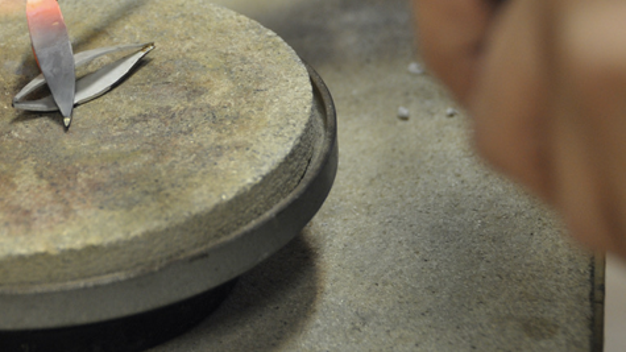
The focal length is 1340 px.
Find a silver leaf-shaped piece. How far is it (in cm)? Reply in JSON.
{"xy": [88, 81], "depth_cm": 36.0}
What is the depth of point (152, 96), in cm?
35.6
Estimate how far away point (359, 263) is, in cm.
37.1
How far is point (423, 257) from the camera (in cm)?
37.1
